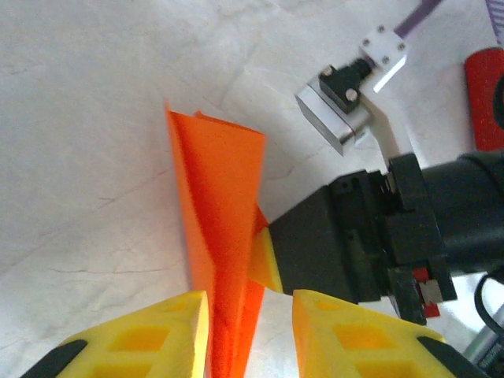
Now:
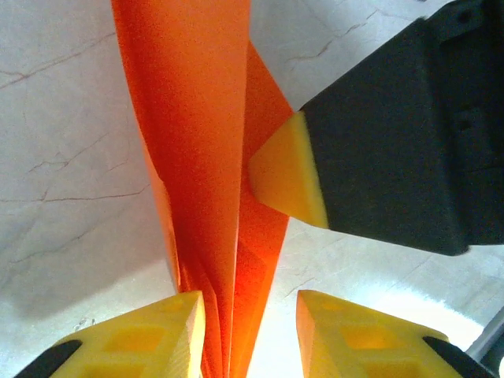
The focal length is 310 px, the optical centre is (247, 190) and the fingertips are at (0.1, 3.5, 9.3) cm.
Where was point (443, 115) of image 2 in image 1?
[336, 231]
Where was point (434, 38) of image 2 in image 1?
[332, 193]
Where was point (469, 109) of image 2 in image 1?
[352, 229]
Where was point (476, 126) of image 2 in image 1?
[355, 238]
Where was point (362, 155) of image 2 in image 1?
[300, 252]
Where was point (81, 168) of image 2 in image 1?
[137, 252]
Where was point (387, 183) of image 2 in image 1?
[310, 266]
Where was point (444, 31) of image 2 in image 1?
[336, 190]
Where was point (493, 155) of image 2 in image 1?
[362, 252]
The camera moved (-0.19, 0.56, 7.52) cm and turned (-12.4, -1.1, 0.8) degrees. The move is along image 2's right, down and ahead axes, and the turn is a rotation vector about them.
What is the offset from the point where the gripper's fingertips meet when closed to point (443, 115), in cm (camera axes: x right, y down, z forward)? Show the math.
In image 1: (336, 231)
Lens distortion: small
Without the rotation = (336, 231) rotated by (12.4, 1.1, -0.8) degrees = (342, 162)
Shift in x = 342 - 443 = -101 px
Pixels from centre = 342 - 247 = 95 px
Depth = (focal length * move right - pixels from centre * move ahead) / shift = (310 * (-0.19) - 95 * 7.52) / (-101) = (-58.9 - 714.4) / (-101) = -773.3 / (-101) = 7.7 cm
Right of the camera = (x - centre x) * depth / focal length = (443 - 247) * 7.7 / 310 = 4.9 cm
Down from the camera = (y - centre y) * depth / focal length = (115 - 190) * 7.7 / 310 = -1.9 cm
From the fingertips = (right, down, depth) - fingertips = (4.9, -1.9, 7.7) - (0.1, 3.5, 9.3) = (4.8, -5.4, -1.6) cm
If I closed now, would that point be between the fingertips? no
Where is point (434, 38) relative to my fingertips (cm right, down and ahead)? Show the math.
In image 1: (332, 193)
Lens distortion: small
Without the rotation = (332, 193) rotated by (12.4, 1.1, -0.8) degrees = (340, 124)
Shift in x = 340 - 434 = -94 px
Pixels from centre = 340 - 247 = 93 px
Depth = (focal length * move right - pixels from centre * move ahead) / shift = (310 * (-0.19) - 93 * 7.52) / (-94) = (-58.9 - 699.36) / (-94) = -758.26 / (-94) = 8.1 cm
Right of the camera = (x - centre x) * depth / focal length = (434 - 247) * 8.1 / 310 = 4.9 cm
Down from the camera = (y - centre y) * depth / focal length = (38 - 190) * 8.1 / 310 = -4.0 cm
From the fingertips = (right, down, depth) - fingertips = (4.9, -4.0, 8.1) - (0.1, 3.5, 9.3) = (4.8, -7.5, -1.2) cm
If I closed now, would that point be between the fingertips? no
